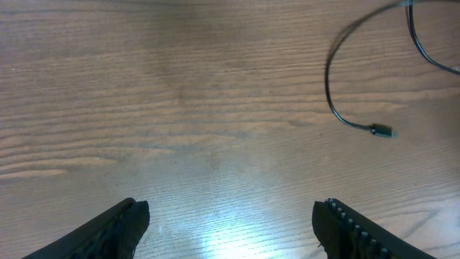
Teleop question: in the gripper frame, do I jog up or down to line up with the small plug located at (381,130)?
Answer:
down
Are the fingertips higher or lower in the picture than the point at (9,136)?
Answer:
lower
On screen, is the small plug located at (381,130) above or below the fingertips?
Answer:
above
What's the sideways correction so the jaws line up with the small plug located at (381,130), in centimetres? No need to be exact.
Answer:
right 24 centimetres
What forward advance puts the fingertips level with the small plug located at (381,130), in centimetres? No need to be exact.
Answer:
26 centimetres
